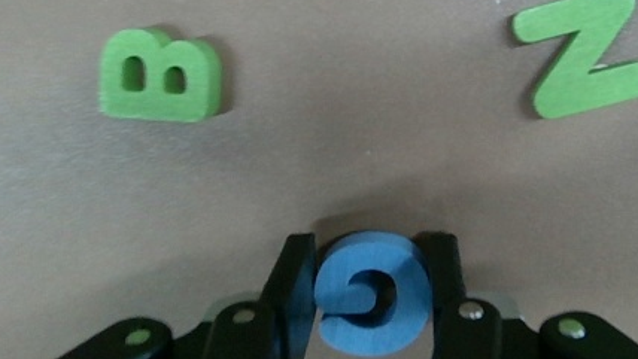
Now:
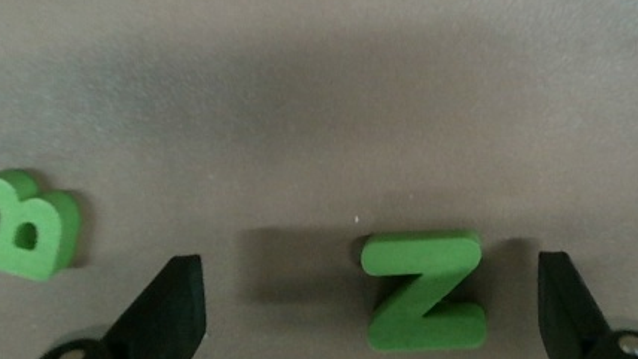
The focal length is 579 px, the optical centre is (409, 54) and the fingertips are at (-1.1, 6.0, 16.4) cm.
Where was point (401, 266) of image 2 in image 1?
[557, 27]
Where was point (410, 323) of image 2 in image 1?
[577, 83]
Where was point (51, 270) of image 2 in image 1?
[204, 110]
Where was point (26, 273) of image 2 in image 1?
[180, 117]
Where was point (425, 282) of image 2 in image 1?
[584, 37]
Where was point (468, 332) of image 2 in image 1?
out of view
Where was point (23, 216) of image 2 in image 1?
[168, 61]
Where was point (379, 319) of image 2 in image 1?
[545, 84]
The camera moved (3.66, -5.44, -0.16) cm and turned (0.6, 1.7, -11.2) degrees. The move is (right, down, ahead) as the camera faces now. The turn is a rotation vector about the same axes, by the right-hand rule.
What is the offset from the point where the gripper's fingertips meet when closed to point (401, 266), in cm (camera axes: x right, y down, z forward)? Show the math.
Match in image 1: (557, 27)
Lens distortion: small
With the camera's turn undone = (557, 27) rotated by (-0.6, -1.7, 11.2) degrees = (541, 61)
Parallax in y = 61 - 266 = -205 px
Pixels from centre = 61 - 54 = 7 px
Depth = (focal length × move down - pixels from centre × move ahead) / parallax = (579 × (-5.44) - 7 × (-0.16)) / (-205) = (-3149.76 - (-1.12)) / (-205) = -3148.64 / (-205) = 15.4 cm
Right of the camera = (x - centre x) × depth / focal length = (401 - 409) × 15.4 / 579 = -0.2 cm
Down from the camera = (y - centre y) × depth / focal length = (266 - 54) × 15.4 / 579 = 5.6 cm
From the fingertips = (right, down, depth) - fingertips = (-0.2, 5.6, 15.4) - (-1.1, 6.0, 16.4) = (0.9, -0.4, -1.0) cm
Is that point where the fingertips would close? yes
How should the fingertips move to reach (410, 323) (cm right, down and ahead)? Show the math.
Match in image 1: (577, 83)
Lens distortion: small
With the camera's turn undone = (577, 83) rotated by (-0.6, -1.7, 11.2) degrees = (549, 119)
Parallax in y = 119 - 323 = -204 px
Pixels from centre = 119 - 54 = 65 px
Depth = (focal length × move down - pixels from centre × move ahead) / parallax = (579 × (-5.44) - 65 × (-0.16)) / (-204) = (-3149.76 - (-10.4)) / (-204) = -3139.36 / (-204) = 15.4 cm
Right of the camera = (x - centre x) × depth / focal length = (410 - 409) × 15.4 / 579 = 0.0 cm
Down from the camera = (y - centre y) × depth / focal length = (323 - 54) × 15.4 / 579 = 7.2 cm
From the fingertips = (right, down, depth) - fingertips = (0.0, 7.2, 15.4) - (-1.1, 6.0, 16.4) = (1.1, 1.2, -1.0) cm
Is that point where the fingertips would close? maybe
